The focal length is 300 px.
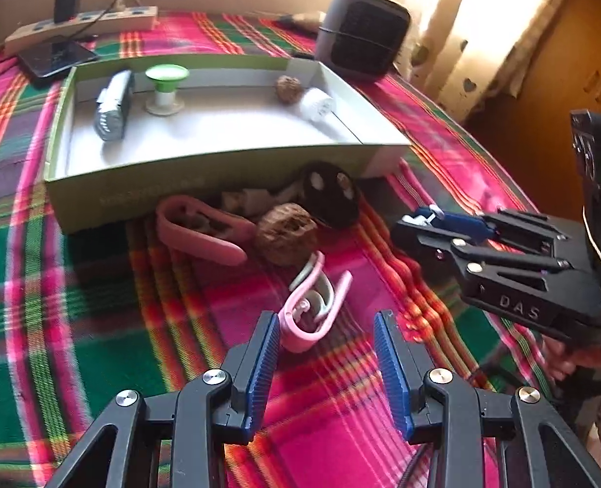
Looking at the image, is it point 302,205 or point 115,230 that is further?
point 302,205

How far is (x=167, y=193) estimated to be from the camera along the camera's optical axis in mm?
140

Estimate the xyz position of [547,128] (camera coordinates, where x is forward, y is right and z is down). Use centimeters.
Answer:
(72.6, 84.3, -40.5)

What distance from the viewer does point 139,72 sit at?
0.194 meters

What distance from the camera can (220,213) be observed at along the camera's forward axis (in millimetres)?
142

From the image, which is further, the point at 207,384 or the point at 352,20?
the point at 352,20

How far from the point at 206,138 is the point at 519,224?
22.4cm

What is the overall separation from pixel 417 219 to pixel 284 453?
0.159 metres

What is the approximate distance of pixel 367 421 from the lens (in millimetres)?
118

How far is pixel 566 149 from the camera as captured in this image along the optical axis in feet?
2.279

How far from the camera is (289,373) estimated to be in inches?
4.86

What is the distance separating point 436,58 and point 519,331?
567 mm

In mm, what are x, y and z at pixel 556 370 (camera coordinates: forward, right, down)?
(131, 164, 84)

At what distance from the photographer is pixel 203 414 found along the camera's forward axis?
63mm

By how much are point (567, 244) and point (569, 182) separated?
98.9 centimetres

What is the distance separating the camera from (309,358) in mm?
130

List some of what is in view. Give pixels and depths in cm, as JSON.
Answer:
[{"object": "walnut", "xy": [287, 237], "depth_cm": 14.0}]

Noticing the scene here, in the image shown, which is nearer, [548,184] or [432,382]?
[432,382]
